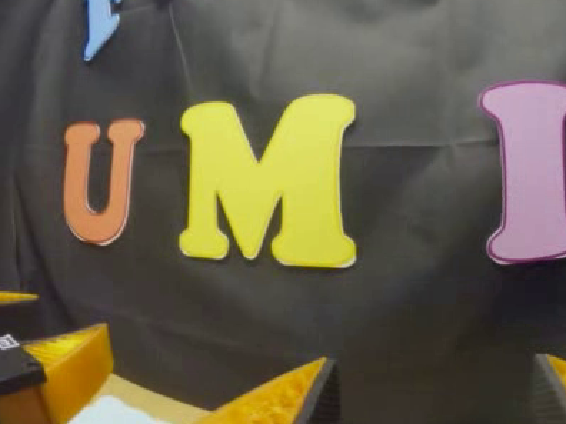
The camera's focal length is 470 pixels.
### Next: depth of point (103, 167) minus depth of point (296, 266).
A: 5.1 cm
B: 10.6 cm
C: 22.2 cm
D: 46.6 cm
C: 22.2 cm

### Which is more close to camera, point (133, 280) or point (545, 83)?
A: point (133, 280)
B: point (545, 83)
B: point (545, 83)

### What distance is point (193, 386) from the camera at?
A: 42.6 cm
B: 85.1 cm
B: 85.1 cm

